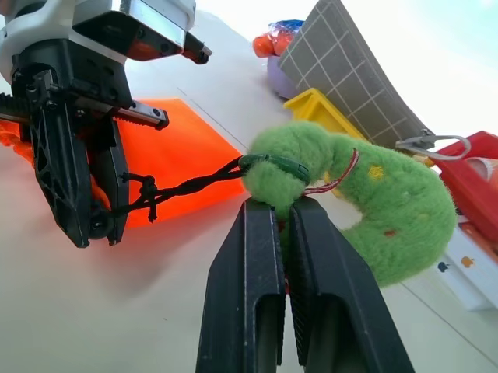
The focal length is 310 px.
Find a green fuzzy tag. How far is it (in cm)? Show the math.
Location: (366, 202)
Endpoints: (264, 131), (442, 254)
Size in pixels = sqrt((442 - 264)**2 + (254 - 131)**2) = 216 px
Real size ~ 7.2 cm
Depth = focal length * real size / size in pixels = 310 * 7.2 / 216 = 10.3 cm
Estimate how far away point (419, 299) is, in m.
0.29
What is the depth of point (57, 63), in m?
0.15
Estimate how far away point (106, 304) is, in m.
0.17
